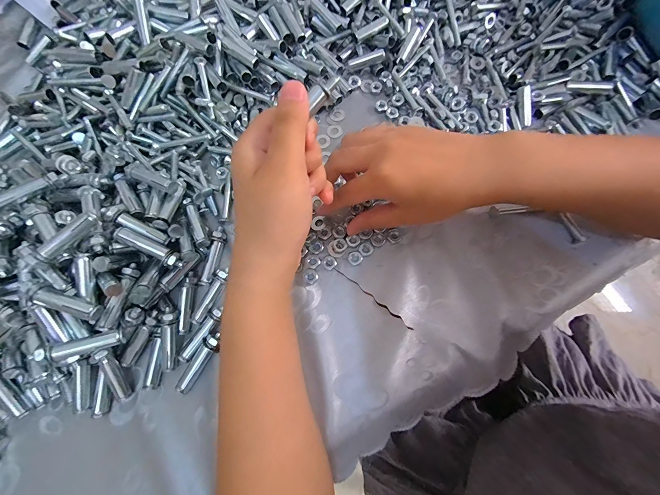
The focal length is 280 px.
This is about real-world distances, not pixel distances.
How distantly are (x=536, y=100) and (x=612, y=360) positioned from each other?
34.4 cm

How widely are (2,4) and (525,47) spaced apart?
0.632m

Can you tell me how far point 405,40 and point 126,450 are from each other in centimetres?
46.9

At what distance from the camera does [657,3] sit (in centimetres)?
26.3

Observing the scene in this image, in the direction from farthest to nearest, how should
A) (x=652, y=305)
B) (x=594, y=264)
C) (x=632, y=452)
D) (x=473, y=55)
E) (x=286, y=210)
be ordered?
(x=652, y=305) → (x=473, y=55) → (x=594, y=264) → (x=632, y=452) → (x=286, y=210)

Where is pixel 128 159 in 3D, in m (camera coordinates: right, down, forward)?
(-0.189, -0.083, 0.266)

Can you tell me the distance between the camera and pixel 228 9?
0.296 metres

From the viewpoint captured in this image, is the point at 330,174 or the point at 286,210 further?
the point at 330,174

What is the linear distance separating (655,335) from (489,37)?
1.325 m

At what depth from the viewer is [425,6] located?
0.319 m

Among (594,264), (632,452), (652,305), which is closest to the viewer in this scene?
(632,452)

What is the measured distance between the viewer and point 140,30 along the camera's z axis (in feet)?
0.911

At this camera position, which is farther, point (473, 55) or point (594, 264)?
point (473, 55)

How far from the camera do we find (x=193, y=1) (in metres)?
0.286

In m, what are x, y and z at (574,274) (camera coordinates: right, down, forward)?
(0.226, 0.025, 0.261)

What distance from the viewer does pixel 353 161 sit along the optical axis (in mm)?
216

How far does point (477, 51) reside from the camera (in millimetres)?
314

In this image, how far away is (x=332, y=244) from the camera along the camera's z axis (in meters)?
0.269

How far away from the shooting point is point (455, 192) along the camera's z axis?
195 mm

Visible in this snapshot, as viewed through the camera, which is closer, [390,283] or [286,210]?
[286,210]

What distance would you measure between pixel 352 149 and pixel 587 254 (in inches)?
9.46

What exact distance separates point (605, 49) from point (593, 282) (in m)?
0.250

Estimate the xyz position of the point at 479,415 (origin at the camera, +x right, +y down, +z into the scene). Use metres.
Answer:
(0.187, 0.210, 0.354)
